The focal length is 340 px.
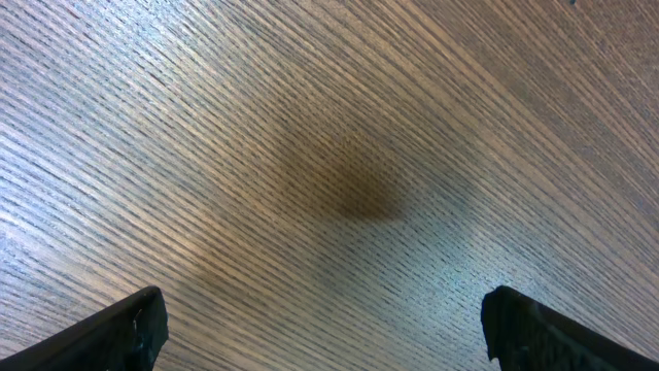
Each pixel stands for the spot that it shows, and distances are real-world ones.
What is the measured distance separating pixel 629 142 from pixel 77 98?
19.2cm

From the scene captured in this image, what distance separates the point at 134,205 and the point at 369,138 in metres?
0.078

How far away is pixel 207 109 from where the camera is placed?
101 millimetres

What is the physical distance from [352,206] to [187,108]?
2.41 inches

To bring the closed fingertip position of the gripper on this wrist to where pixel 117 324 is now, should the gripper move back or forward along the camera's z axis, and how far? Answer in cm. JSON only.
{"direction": "back", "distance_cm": 2.1}

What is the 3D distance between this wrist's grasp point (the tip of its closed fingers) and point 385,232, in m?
0.038

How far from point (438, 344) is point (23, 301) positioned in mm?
150

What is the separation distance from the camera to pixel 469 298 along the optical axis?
135mm

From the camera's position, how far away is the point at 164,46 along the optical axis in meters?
0.095

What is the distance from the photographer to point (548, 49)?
0.114 meters

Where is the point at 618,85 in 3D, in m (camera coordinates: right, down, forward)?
(0.106, -0.037, 0.122)

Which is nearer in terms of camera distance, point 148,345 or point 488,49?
point 148,345

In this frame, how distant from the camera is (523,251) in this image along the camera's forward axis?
13.4 centimetres

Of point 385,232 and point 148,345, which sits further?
point 385,232

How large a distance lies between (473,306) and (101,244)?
0.456ft

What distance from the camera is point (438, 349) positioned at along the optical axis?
14.0cm

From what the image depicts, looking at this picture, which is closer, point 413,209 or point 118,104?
point 118,104

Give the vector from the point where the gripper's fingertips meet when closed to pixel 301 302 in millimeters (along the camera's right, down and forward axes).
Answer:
(-10, 9, 28)

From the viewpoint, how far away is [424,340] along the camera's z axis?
137mm

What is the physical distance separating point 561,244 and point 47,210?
18.6 cm

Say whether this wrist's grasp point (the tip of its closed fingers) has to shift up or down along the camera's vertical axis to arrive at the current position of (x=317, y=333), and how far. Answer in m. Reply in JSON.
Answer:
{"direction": "down", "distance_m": 0.023}

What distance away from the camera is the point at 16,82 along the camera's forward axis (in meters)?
0.091

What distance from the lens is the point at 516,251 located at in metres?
0.133

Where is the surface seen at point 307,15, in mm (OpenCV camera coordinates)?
(-7, -51, 99)

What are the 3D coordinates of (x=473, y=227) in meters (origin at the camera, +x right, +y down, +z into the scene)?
(0.054, 0.015, 0.127)
